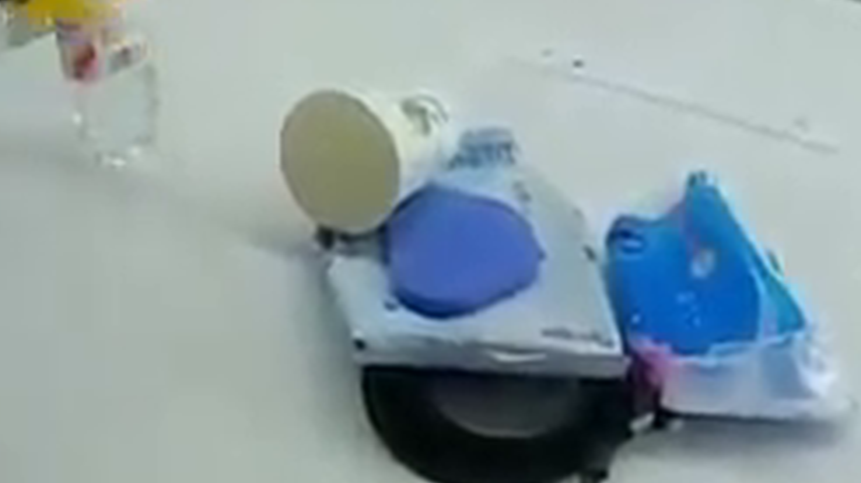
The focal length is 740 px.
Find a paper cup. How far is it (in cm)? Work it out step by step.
Location: (362, 152)
Opposite edges: (369, 92), (369, 232)
Size in the image = 232 - 92 = 140 px
Real size ≈ 6.8 cm
Depth = focal length · real size / size in the image = 740 · 6.8 / 140 = 35.9 cm
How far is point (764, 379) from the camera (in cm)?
25.6
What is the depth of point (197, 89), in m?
0.569
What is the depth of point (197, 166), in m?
0.470
